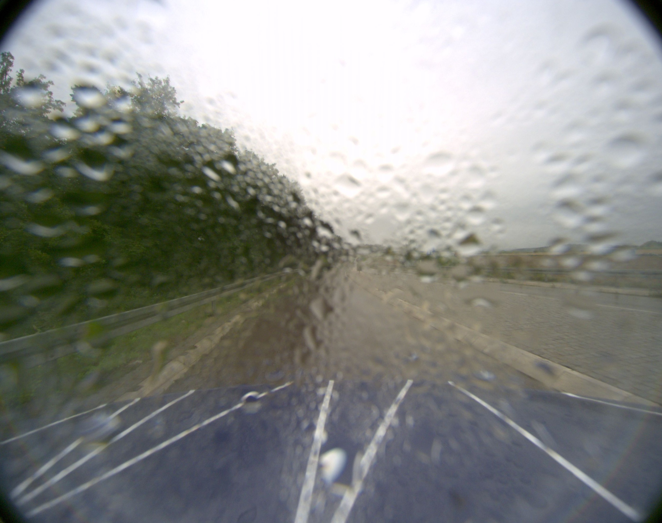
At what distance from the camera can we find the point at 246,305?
8.34 metres

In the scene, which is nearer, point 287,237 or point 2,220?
point 2,220

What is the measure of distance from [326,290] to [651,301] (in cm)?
1197

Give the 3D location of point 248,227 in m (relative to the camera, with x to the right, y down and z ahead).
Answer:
(-6.61, -2.90, 18.29)

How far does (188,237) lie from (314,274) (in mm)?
17090

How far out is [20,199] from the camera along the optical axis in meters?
7.02

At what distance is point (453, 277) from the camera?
1775 cm

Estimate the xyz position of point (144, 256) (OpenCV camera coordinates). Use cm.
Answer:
(-770, -33, 956)

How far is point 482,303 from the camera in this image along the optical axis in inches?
268

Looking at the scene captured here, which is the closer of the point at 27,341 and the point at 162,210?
the point at 27,341

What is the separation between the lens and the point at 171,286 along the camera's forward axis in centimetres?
1116

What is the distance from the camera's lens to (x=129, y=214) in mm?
10546

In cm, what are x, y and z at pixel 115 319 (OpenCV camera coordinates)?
(-691, 176, 740)

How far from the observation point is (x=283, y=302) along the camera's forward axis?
376 inches

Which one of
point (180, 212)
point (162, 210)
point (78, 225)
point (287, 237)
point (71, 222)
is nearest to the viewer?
point (71, 222)

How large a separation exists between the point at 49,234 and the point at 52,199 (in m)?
2.30

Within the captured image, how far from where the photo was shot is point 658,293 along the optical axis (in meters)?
8.18

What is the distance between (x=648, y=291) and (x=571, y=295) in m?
2.34

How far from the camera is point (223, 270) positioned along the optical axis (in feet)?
46.5

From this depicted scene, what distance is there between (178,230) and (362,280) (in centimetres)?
1077

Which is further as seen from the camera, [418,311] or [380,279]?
[380,279]

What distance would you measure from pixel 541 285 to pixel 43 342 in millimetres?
18626

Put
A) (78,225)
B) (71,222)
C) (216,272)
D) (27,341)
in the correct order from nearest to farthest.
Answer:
(27,341) < (71,222) < (78,225) < (216,272)
